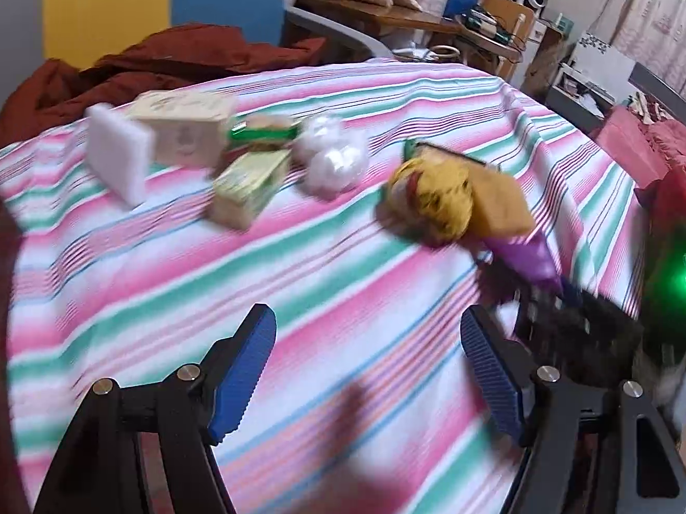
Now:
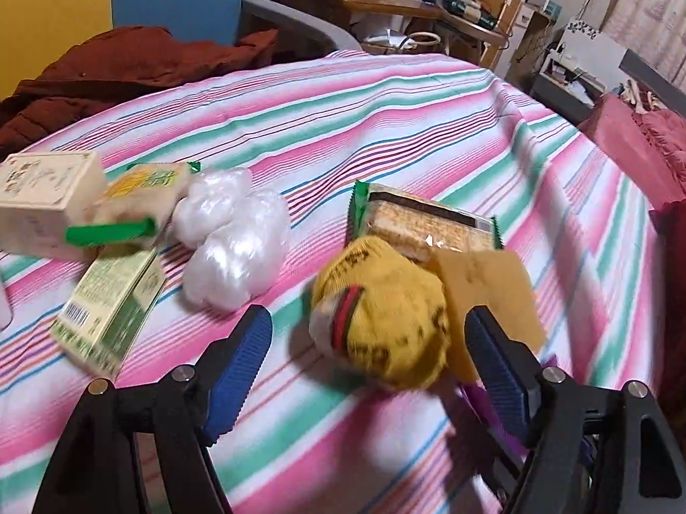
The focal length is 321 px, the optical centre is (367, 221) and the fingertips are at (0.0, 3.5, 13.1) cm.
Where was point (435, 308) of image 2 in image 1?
[465, 179]
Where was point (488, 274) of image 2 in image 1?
[495, 180]
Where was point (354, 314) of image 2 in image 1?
[420, 180]
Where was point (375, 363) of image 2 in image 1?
[432, 205]
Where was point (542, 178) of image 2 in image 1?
[535, 149]
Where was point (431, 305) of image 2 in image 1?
[463, 177]
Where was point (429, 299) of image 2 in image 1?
[462, 173]
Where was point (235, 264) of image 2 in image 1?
[343, 161]
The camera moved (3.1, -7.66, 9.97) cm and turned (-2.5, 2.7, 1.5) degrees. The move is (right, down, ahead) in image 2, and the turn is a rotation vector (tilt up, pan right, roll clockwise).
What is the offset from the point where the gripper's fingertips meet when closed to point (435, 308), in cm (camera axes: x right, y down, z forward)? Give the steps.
Same point in image 1: (465, 179)
Lens distortion: small
Without the rotation = (465, 179) rotated by (2.5, -2.7, -1.5) degrees = (448, 163)
Shift in y = 163 − 308 = -145 px
Pixels from centre = 163 − 221 = -58 px
Depth = (focal length × move down − pixels from centre × move ahead) ÷ shift = (321 × (-7.66) − (-58) × 9.97) ÷ (-145) = (-2458.86 − (-578.26)) ÷ (-145) = -1880.6 ÷ (-145) = 13.0 cm
Right of the camera ≈ 2.9 cm
Down from the camera ≈ 3.7 cm
From the fingertips = (right, down, depth) − fingertips = (2.9, 3.7, 13.0) − (0.0, 3.5, 13.1) = (2.9, 0.2, -0.1) cm
If I closed now, would that point be between the fingertips? maybe
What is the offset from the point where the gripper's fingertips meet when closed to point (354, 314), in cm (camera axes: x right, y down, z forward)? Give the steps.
Same point in image 1: (420, 180)
Lens distortion: small
Without the rotation = (420, 180) rotated by (2.5, -2.7, -1.5) degrees = (404, 165)
Shift in y = 165 − 314 = -149 px
Pixels from centre = 165 − 221 = -56 px
Depth = (focal length × move down − pixels from centre × move ahead) ÷ shift = (321 × (-7.66) − (-56) × 9.97) ÷ (-149) = (-2458.86 − (-558.32)) ÷ (-149) = -1900.54 ÷ (-149) = 12.8 cm
Right of the camera ≈ -0.5 cm
Down from the camera ≈ 3.9 cm
From the fingertips = (right, down, depth) − fingertips = (-0.5, 3.9, 12.8) − (0.0, 3.5, 13.1) = (-0.5, 0.4, -0.3) cm
If I closed now, would that point be between the fingertips? yes
